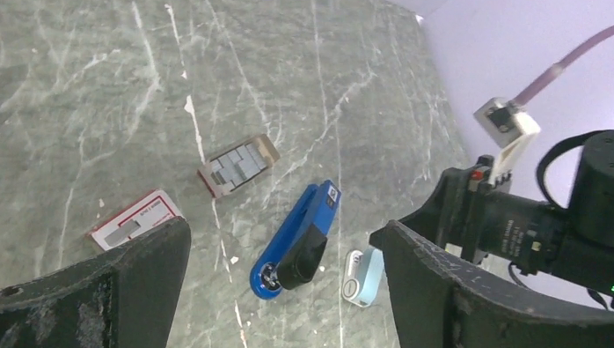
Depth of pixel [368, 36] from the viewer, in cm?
Approximately 68.7cm.
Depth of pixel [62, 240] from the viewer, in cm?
Approximately 27.9cm.
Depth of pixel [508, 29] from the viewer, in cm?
Approximately 78.0cm.
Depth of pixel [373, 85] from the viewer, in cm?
Approximately 64.2cm.
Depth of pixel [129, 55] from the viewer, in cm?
Approximately 36.8cm.
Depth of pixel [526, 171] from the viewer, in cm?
Approximately 76.3cm.
